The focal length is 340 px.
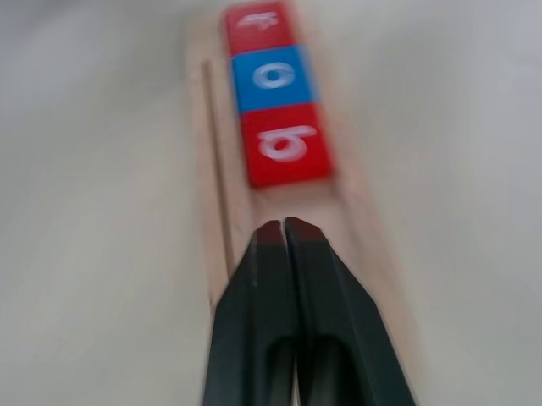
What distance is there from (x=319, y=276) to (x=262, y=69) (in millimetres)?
97

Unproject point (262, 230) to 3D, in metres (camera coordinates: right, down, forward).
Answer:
(-0.001, 0.007, 0.084)

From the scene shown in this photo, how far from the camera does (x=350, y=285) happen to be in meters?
0.067

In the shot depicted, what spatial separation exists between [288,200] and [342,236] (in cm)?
2.2

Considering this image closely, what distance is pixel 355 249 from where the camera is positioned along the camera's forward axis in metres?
0.111

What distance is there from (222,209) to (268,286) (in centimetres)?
5.8

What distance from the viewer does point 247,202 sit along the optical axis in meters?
0.118

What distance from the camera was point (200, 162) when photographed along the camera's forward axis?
0.132 metres

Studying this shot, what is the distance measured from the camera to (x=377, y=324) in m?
0.063

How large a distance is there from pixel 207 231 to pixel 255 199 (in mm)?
21

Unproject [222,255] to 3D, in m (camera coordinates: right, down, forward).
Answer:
(-0.015, 0.017, 0.111)

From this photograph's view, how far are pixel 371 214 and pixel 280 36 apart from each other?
3.35 inches

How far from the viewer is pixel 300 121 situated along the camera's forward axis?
0.401 ft

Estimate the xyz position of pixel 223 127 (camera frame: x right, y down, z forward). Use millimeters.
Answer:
(-17, -31, 135)

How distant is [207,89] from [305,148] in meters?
0.060

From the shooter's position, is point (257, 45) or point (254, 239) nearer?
point (254, 239)

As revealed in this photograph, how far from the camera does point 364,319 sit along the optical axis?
6.2cm

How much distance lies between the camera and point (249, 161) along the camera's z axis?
0.385 feet

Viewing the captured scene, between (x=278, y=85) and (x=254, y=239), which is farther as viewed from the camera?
(x=278, y=85)

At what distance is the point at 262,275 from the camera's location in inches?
2.65

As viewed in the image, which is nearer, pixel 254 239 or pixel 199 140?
pixel 254 239
